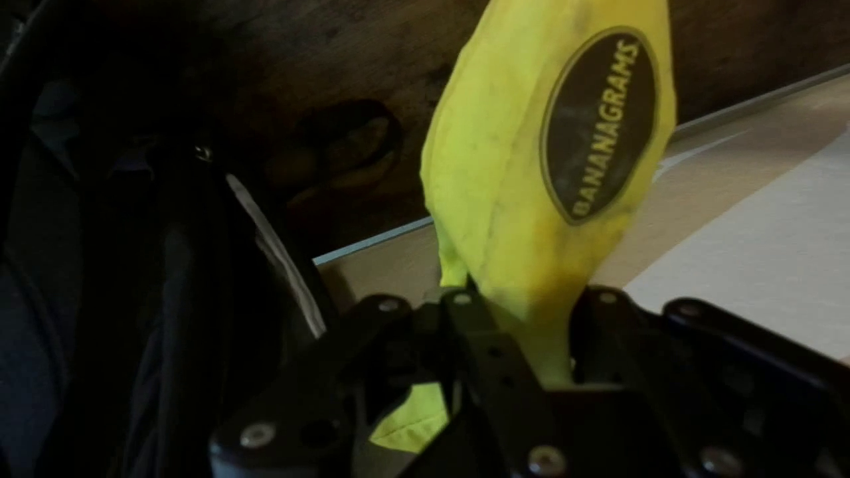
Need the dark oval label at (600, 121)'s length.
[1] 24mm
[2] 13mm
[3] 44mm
[3] 44mm

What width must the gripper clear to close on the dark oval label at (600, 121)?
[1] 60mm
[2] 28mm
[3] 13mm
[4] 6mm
[2] 28mm

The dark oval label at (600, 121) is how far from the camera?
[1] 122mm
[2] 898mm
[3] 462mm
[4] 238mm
[1] 122mm

